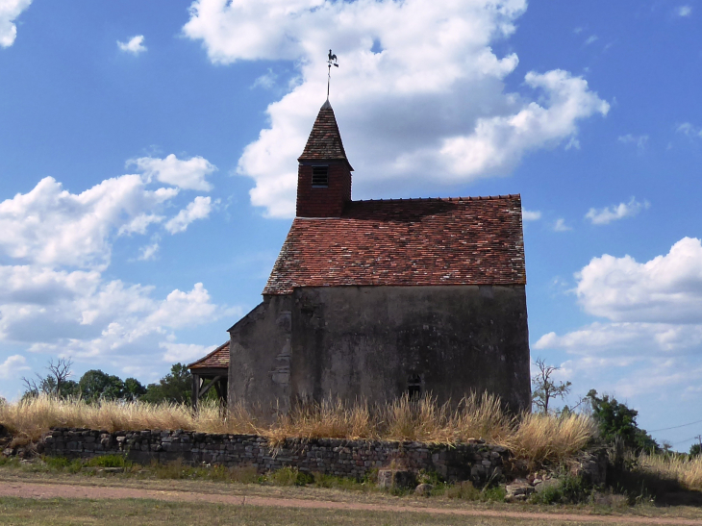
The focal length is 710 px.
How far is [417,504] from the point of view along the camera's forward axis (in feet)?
46.3

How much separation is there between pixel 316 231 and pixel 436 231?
3.97 metres

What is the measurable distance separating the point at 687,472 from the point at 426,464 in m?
7.41

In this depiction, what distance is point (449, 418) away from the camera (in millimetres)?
18344

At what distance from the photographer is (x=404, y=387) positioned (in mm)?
20109

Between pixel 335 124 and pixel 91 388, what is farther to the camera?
pixel 91 388

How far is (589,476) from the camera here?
15.5 meters

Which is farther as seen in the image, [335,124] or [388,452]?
[335,124]

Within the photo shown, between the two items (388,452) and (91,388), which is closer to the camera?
(388,452)

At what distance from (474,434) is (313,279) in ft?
22.7

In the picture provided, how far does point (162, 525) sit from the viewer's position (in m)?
10.1

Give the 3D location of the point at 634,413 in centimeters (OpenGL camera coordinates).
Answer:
(1646, -878, -4109)

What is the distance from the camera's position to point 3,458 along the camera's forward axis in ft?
57.9

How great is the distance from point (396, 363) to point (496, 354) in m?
2.84

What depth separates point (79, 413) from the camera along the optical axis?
19.1 meters

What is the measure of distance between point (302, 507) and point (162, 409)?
321 inches

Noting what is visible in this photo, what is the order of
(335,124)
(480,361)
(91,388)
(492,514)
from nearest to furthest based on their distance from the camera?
(492,514) → (480,361) → (335,124) → (91,388)

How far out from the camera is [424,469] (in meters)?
16.4

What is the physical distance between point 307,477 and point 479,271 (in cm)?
779

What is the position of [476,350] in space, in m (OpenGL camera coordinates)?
(3.56, -2.48, -20.03)

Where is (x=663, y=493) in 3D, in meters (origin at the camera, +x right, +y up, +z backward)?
(7.50, -5.55, -16.98)

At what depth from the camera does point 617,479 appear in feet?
56.2

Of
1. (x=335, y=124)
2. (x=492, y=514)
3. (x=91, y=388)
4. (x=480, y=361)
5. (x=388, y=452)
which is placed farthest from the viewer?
(x=91, y=388)
